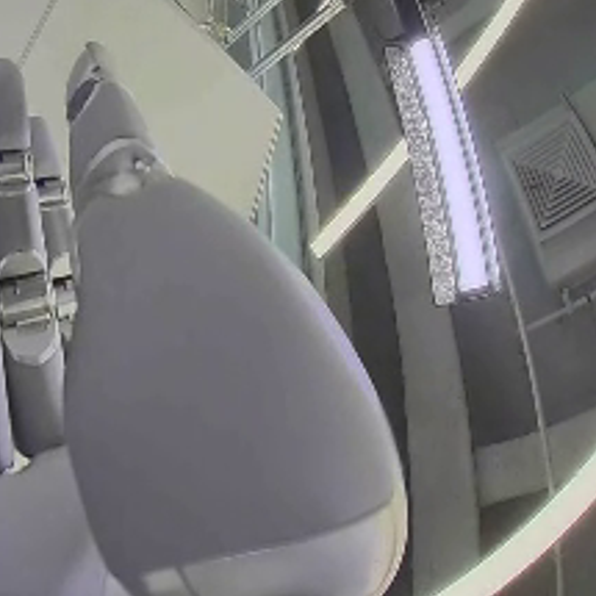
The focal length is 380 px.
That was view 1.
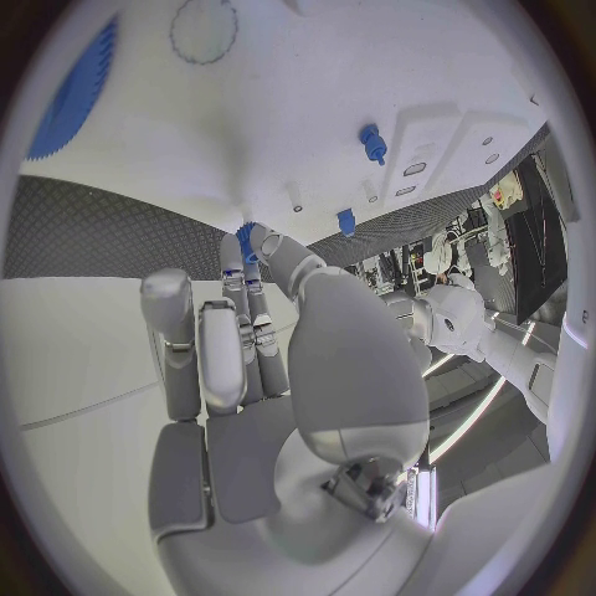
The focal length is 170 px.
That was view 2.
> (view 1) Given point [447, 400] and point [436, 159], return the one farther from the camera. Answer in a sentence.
The farther one is point [447, 400].
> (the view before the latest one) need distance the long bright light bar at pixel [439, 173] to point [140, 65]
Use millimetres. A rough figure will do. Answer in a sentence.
It's about 883 mm.
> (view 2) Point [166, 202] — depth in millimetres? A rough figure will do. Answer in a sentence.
The camera is 89 mm from point [166, 202].
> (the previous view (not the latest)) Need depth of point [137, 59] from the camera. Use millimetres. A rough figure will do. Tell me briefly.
Looks like 963 mm.
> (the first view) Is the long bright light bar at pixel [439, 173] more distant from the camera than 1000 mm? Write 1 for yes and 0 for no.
0
